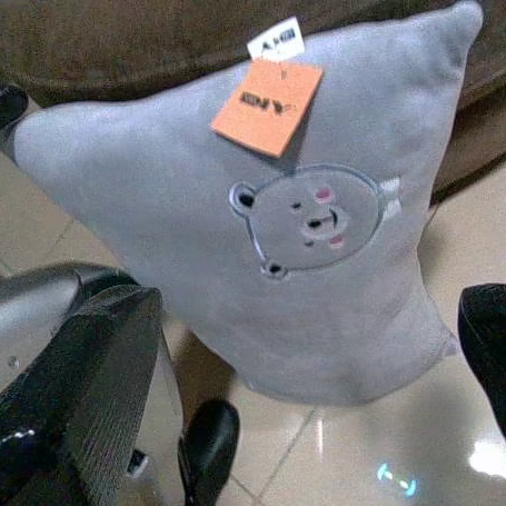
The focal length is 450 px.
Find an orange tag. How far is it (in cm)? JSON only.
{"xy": [261, 113], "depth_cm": 22.0}
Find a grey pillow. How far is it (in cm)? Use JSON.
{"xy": [284, 260], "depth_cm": 27.8}
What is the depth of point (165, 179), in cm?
24.9
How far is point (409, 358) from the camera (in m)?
0.463
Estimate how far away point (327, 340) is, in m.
0.358
